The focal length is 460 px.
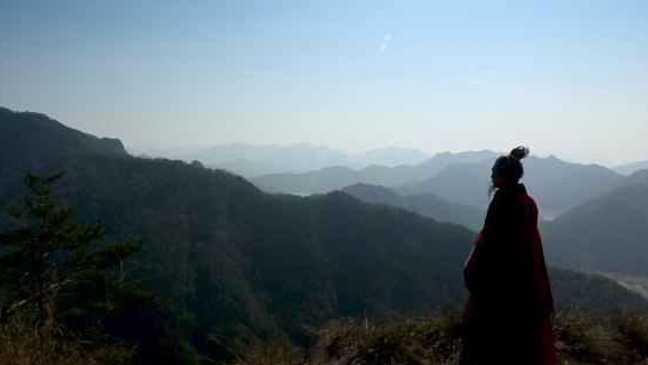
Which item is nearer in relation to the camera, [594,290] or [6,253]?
[6,253]

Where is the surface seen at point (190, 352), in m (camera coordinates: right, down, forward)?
(-15.56, 19.82, 52.56)

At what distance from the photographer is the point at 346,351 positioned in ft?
13.0

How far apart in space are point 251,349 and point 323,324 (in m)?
0.79

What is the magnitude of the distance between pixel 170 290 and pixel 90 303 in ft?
195

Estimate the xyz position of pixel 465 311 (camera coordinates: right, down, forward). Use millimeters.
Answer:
(1222, 1125, 4058)

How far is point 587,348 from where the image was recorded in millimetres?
4621

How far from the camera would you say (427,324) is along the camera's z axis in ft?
15.6

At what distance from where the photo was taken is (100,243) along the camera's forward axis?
63891 millimetres

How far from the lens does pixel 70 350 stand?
2799 mm

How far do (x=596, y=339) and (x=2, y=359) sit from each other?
16.7ft

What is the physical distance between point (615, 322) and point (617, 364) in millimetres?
845

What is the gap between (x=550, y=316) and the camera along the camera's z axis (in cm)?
394

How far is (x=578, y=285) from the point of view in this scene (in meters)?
74.1

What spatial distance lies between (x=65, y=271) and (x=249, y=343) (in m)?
12.5

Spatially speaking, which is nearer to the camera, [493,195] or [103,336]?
[103,336]

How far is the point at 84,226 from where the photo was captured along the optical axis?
17448 mm

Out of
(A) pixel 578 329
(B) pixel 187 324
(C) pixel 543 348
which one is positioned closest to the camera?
(C) pixel 543 348

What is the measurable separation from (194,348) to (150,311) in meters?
8.55

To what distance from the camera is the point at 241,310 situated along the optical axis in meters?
74.0

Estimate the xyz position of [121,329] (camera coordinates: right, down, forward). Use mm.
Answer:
(-26391, 19169, 58426)

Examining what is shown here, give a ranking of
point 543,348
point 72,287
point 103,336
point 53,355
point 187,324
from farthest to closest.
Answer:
point 187,324 → point 72,287 → point 543,348 → point 103,336 → point 53,355

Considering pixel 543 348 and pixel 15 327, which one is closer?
pixel 15 327
